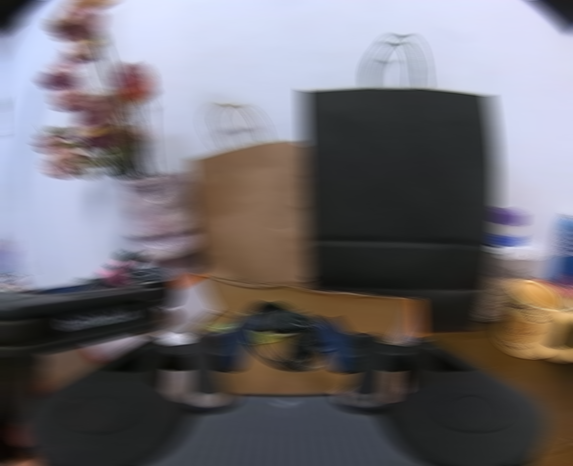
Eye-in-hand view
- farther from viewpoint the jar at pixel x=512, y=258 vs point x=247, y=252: point x=247, y=252
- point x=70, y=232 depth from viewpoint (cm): 69.0
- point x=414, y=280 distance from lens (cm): 32.2
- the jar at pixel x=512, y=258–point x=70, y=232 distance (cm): 113.8
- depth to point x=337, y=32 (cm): 32.5
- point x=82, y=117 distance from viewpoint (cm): 26.8
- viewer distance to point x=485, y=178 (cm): 25.2
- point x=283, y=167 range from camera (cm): 38.4
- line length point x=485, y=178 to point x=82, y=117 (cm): 56.7
